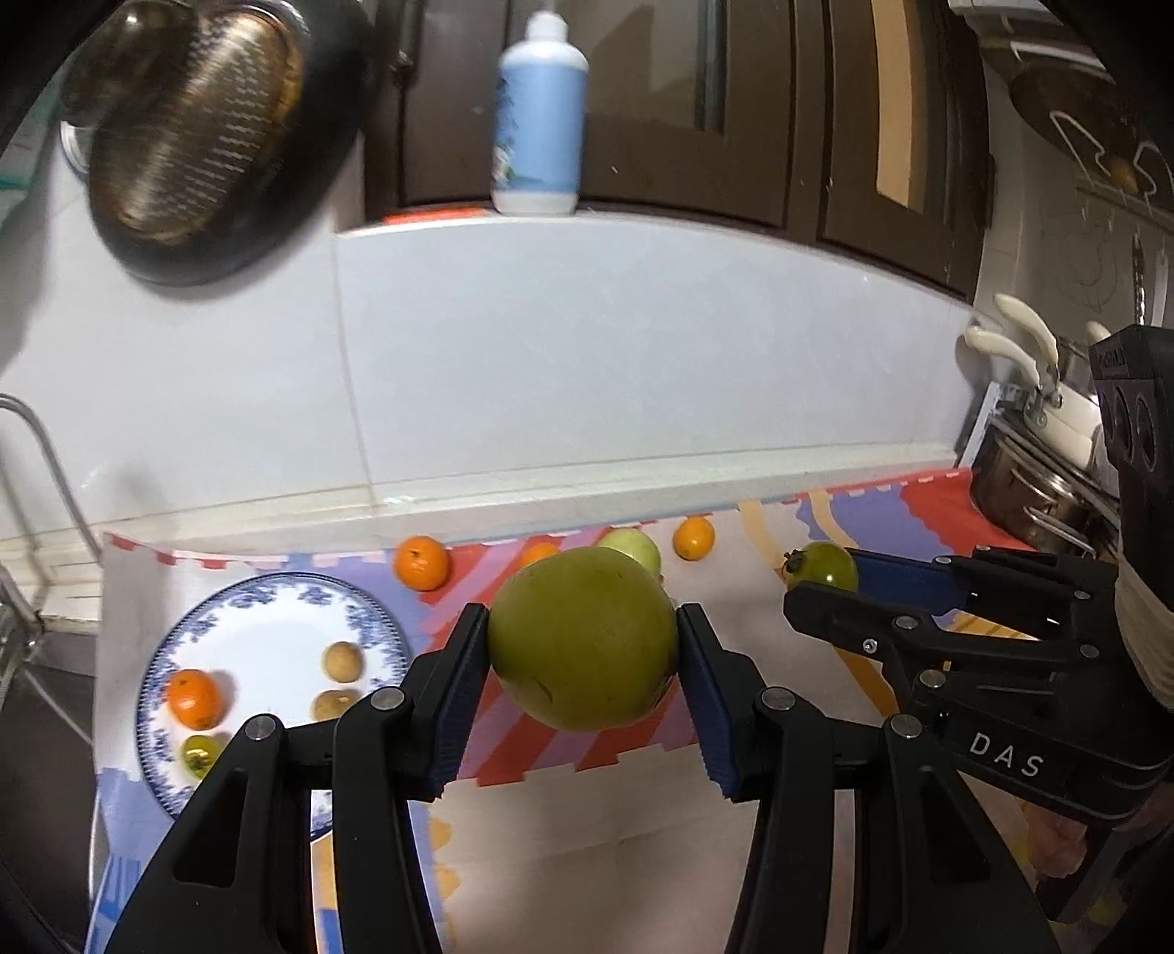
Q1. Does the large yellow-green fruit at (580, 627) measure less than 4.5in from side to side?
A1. Yes.

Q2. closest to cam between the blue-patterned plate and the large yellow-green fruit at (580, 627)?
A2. large yellow-green fruit

